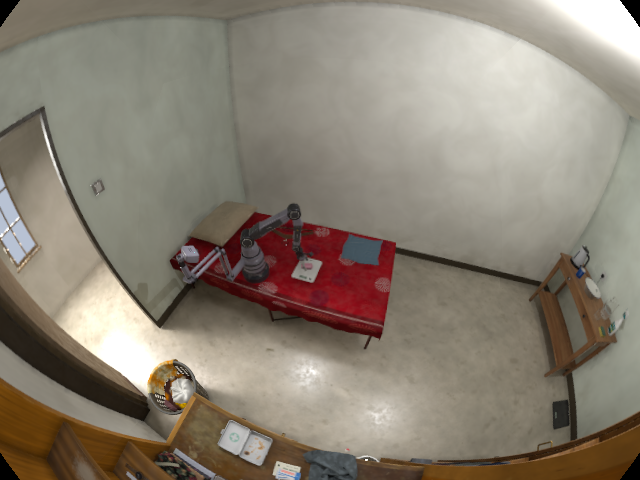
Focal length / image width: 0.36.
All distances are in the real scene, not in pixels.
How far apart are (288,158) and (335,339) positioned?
1795 mm

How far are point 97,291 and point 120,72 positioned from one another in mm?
2574

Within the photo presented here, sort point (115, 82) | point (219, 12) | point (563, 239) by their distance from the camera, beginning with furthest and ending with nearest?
point (563, 239)
point (219, 12)
point (115, 82)

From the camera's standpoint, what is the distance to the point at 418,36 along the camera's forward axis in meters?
1.181

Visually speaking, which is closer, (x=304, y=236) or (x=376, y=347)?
(x=376, y=347)

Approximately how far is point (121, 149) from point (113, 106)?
1.032ft

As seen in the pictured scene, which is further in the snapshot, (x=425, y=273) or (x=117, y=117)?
(x=425, y=273)

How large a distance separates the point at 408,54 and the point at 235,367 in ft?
9.279

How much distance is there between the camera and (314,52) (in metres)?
1.518

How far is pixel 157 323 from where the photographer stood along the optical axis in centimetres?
169.3

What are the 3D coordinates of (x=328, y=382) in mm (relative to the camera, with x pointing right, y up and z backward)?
(64, -1068, -1510)

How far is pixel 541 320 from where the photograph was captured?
171.0cm

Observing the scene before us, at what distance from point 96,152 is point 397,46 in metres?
2.274

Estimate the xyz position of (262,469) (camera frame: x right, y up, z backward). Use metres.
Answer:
(-0.221, -0.881, -0.556)

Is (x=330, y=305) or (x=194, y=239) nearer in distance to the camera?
(x=330, y=305)

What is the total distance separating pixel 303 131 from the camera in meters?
2.043

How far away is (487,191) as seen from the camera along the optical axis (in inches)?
69.49

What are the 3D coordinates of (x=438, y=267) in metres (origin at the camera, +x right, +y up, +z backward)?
(1.363, -0.316, -2.414)

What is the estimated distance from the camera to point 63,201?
5.190 feet

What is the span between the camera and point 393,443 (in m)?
1.114

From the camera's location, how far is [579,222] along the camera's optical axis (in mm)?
1405

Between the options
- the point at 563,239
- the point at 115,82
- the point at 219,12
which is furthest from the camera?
the point at 563,239

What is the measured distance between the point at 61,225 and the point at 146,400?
243.7cm
